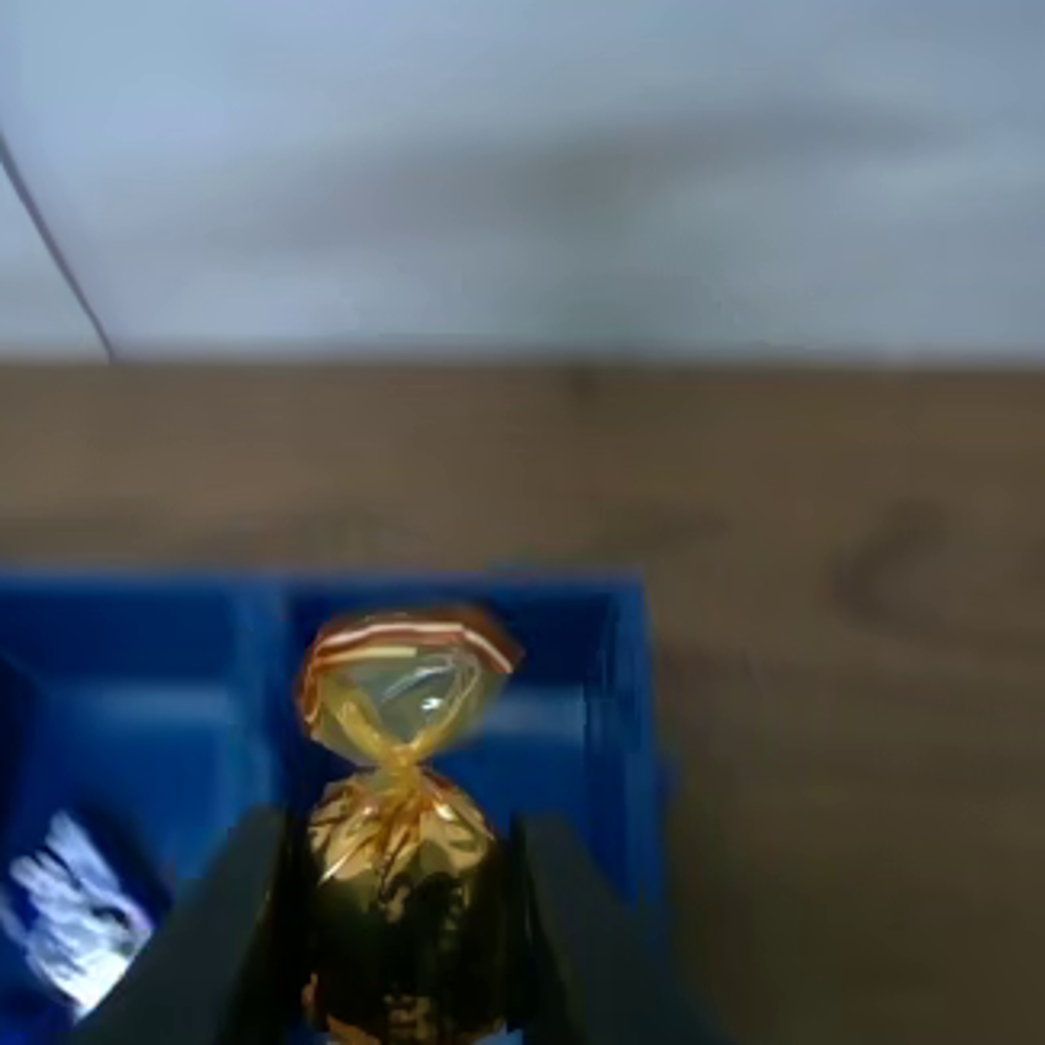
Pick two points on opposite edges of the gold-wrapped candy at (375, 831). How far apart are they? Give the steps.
Real size ≈ 1.5 cm
Edges: (309, 831), (492, 831)
Apparent size = 492 - 309 = 183 px
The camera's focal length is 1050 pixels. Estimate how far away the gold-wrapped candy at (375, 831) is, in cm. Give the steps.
Distance from the camera = focal length · real size / apparent size = 1050 · 1.5 / 183 = 8.6 cm
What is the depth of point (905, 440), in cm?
38.3
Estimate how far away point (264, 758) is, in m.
0.257
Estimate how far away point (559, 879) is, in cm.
7.9
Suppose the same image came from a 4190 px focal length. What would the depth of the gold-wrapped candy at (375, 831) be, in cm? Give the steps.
Distance from the camera = focal length · real size / apparent size = 4190 · 1.5 / 183 = 34.3 cm
